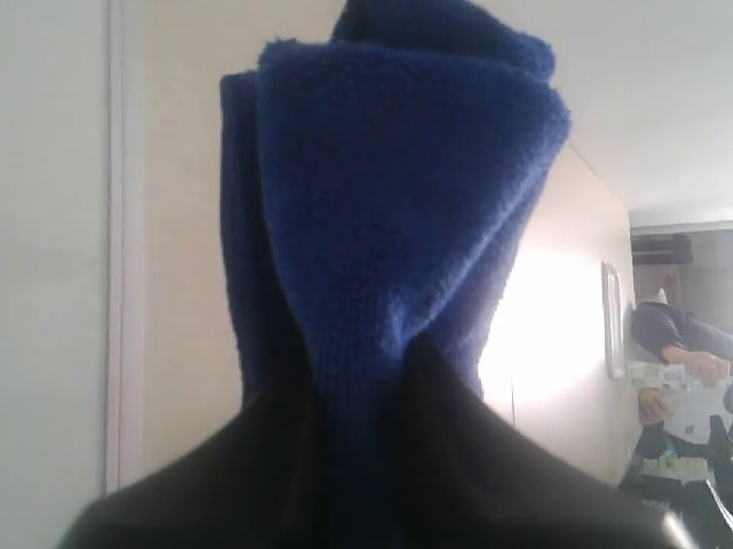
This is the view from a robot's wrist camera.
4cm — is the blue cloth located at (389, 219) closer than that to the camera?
no

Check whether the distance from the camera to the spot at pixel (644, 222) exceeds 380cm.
no

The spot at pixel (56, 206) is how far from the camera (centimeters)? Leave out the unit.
19.8

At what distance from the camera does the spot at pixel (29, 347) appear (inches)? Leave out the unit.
7.4

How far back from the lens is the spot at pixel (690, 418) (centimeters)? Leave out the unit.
129.6

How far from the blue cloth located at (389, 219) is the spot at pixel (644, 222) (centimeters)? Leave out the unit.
188.1

